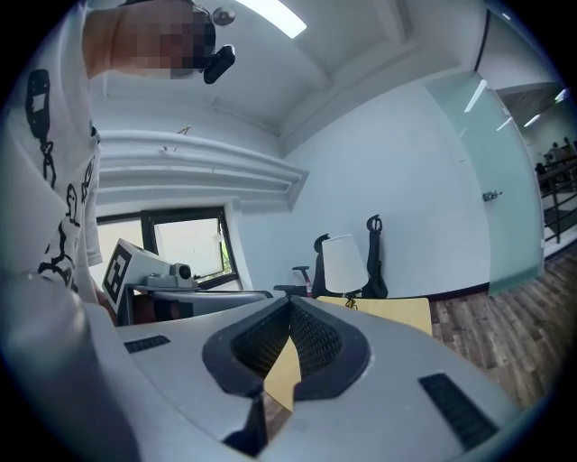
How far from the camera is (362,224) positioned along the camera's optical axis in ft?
4.90

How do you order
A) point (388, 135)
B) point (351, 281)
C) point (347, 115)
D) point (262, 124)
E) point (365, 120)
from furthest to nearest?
point (262, 124) > point (347, 115) > point (365, 120) > point (388, 135) > point (351, 281)

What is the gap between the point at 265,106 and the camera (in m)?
1.76

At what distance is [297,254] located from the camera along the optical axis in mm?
2087

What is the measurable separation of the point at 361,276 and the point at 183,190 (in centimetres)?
158.1

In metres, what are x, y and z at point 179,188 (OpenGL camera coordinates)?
(-1.098, 0.412, -1.097)

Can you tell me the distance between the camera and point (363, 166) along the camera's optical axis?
54.65 inches

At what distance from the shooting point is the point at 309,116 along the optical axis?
1.77 m

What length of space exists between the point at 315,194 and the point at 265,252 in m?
1.06

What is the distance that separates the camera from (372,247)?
1180 millimetres

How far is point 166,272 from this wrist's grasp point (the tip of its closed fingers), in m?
0.15

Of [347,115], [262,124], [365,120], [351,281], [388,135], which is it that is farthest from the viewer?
[262,124]

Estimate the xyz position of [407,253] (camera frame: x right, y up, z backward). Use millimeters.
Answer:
(1267, -254, -1177)

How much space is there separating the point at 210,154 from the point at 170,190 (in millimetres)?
522

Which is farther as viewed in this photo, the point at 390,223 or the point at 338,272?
the point at 390,223

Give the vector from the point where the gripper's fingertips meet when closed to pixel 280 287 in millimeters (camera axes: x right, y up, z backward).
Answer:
(-90, -541, -1216)

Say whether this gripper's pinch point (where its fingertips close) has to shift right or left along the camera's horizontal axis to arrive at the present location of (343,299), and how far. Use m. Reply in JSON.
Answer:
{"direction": "right", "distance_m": 0.319}

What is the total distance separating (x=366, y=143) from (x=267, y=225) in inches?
63.76

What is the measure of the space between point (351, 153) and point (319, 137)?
0.57 m

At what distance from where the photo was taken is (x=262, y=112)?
187.0 centimetres

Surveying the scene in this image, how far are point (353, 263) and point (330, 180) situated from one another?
1.54 metres

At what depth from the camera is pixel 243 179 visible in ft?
5.23

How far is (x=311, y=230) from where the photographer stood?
200.3cm

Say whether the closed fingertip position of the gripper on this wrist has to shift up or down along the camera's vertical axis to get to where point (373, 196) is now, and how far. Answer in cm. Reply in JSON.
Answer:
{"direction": "up", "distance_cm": 42.9}

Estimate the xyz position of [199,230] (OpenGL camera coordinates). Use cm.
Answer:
(-112.6, -1.3, -150.2)

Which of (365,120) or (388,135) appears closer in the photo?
(388,135)

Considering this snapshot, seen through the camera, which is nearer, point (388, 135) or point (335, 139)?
point (388, 135)
